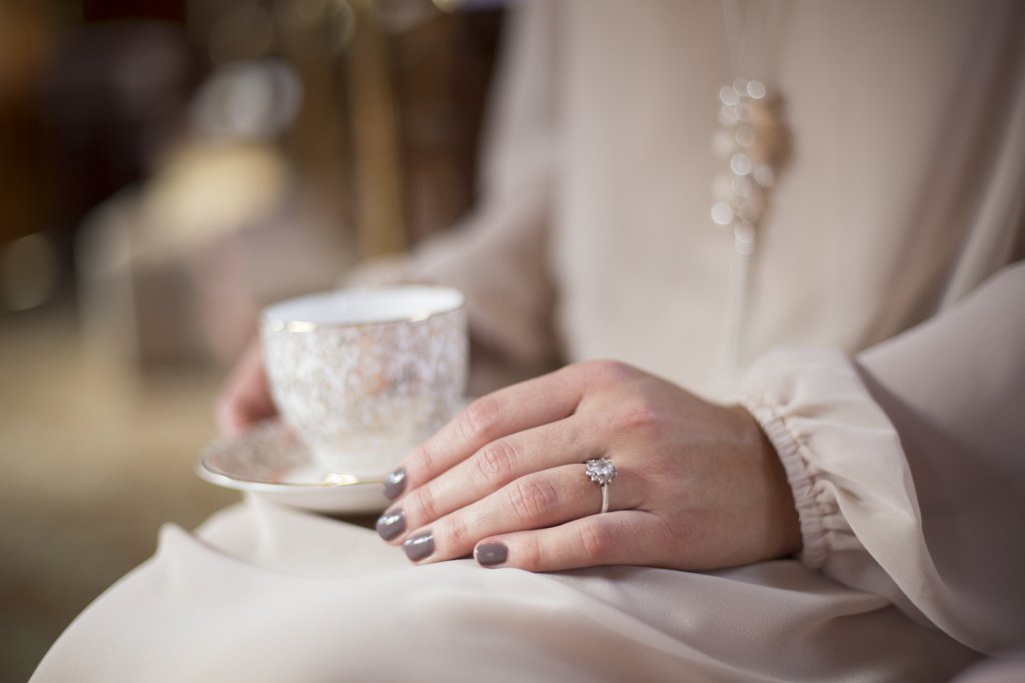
grip width for the white teacup located at (366, 372) = 8.0 cm
the saucer located at (286, 472) ↔ the white teacup located at (366, 372) distance = 6.8 cm
